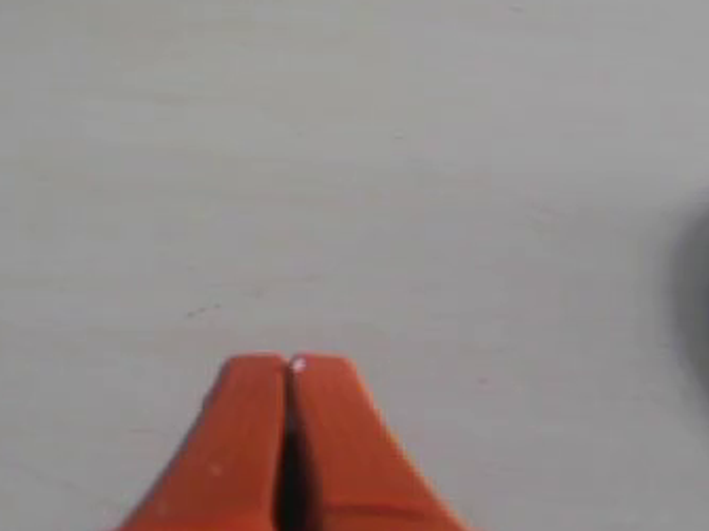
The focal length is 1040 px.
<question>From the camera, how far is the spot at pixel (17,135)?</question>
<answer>Around 16.3 in</answer>
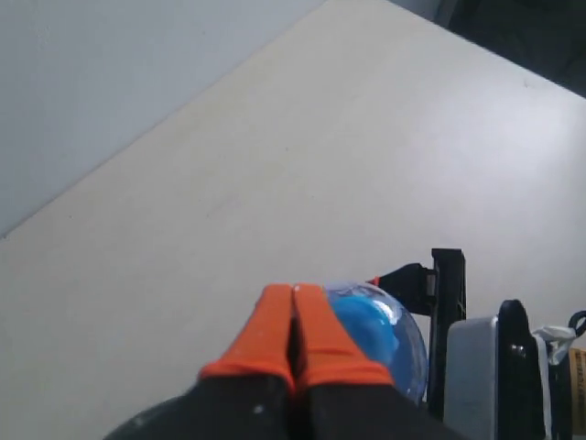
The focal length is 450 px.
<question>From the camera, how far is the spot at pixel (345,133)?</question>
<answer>Around 22.7 in</answer>
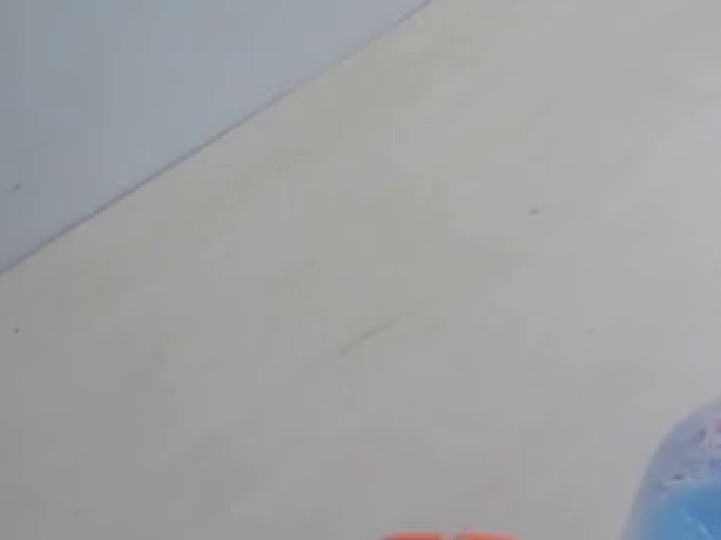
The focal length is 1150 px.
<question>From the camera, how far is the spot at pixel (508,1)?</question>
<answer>Around 26.2 in</answer>
